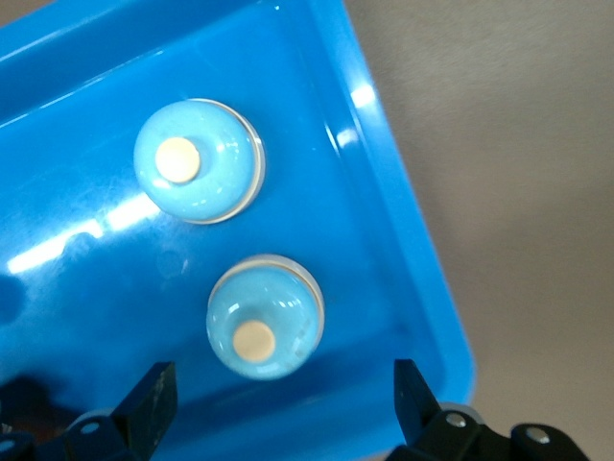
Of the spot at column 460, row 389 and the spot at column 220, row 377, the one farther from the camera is the spot at column 220, row 377.
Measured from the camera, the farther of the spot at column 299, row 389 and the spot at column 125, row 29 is the spot at column 299, row 389.
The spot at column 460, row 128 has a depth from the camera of 19.7 cm.
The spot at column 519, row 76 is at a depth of 19.2 cm.
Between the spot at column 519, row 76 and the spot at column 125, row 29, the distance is 20.1 cm.
